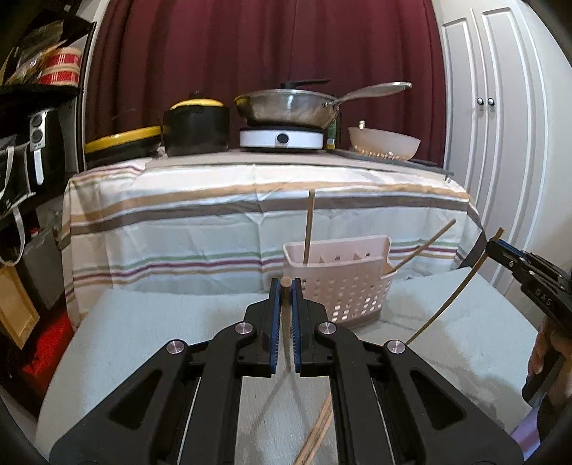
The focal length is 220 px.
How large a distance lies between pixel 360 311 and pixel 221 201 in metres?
0.346

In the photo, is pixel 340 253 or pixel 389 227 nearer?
pixel 340 253

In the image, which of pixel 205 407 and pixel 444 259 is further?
pixel 444 259

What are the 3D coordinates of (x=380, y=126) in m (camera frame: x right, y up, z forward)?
(0.462, 0.510, 0.918)

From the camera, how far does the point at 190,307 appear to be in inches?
14.85

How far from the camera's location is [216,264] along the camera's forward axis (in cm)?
50.5

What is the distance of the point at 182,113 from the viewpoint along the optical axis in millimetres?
500

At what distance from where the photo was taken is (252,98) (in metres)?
0.498

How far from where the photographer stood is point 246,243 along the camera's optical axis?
0.492 m

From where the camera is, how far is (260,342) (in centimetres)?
7.6

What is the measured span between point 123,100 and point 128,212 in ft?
2.343

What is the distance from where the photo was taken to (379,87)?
1.299ft

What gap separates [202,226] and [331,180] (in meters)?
0.305

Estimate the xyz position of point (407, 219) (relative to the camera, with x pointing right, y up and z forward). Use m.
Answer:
(0.318, 0.030, 0.514)

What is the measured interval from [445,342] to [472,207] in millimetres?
464

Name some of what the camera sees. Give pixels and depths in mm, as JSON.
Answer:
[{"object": "pink basket", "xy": [343, 286], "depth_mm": 304}, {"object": "chopstick", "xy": [285, 297], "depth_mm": 120}, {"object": "pale cloth", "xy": [143, 339], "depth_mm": 285}]

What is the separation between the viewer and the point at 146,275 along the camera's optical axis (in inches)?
19.05

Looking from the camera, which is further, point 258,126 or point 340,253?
point 258,126
